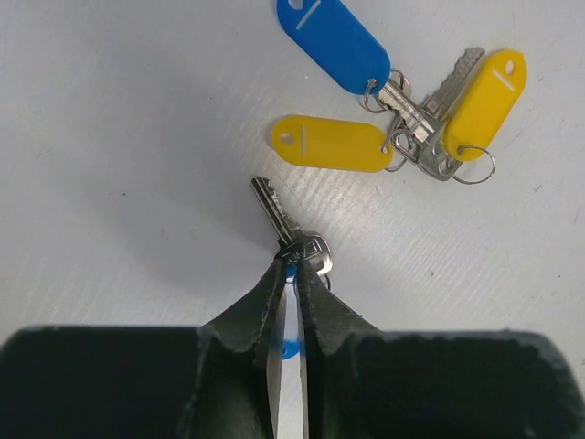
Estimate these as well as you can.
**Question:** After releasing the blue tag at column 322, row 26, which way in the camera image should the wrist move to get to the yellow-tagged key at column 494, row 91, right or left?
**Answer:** right

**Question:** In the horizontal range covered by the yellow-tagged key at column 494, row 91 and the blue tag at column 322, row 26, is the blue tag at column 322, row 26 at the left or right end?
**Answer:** left

